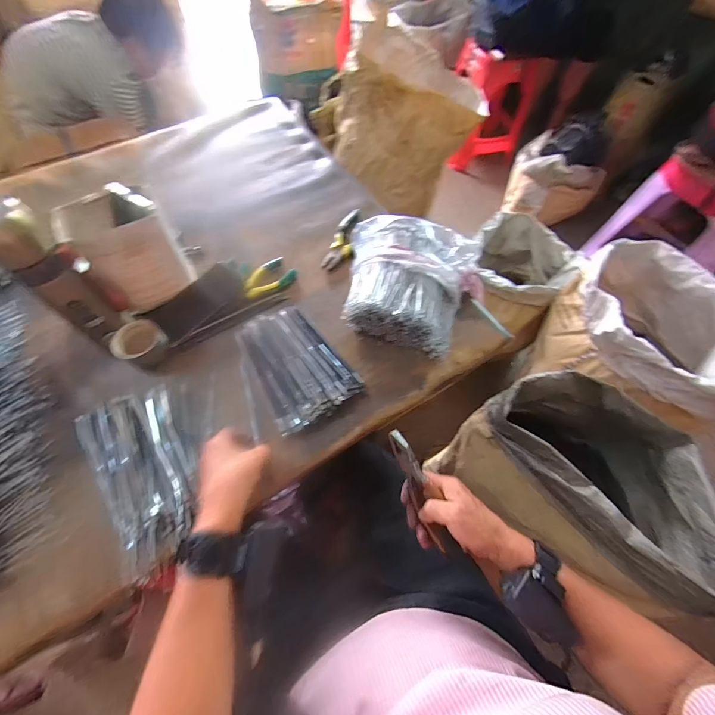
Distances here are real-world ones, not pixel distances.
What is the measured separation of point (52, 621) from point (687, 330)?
124.4 cm

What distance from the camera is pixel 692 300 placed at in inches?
30.02

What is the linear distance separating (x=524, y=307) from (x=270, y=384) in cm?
68.3

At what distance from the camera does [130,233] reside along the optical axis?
46.0 centimetres

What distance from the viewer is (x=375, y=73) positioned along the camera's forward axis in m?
0.882

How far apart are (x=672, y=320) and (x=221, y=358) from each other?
1013 mm

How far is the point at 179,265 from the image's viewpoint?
537 mm

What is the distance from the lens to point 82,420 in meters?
0.473

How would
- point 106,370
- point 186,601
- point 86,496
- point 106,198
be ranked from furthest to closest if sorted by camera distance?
point 106,370 → point 106,198 → point 86,496 → point 186,601

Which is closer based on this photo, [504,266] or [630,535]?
[630,535]

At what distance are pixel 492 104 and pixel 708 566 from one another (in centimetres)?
203.6

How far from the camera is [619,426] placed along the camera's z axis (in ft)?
2.165

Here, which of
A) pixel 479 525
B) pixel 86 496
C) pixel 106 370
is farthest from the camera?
pixel 106 370

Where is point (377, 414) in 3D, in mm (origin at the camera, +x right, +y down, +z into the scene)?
(29, 85, 498)

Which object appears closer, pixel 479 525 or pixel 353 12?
pixel 479 525

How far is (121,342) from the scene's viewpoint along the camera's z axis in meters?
0.494

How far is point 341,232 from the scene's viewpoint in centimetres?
65.3

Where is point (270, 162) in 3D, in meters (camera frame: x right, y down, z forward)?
(-0.196, -0.440, 0.763)

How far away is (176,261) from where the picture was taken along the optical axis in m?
0.523

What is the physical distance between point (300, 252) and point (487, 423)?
467mm

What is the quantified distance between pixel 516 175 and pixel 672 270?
103.6cm

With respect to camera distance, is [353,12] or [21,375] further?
[353,12]

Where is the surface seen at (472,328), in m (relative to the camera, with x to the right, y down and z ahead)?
(0.193, -0.049, 0.568)
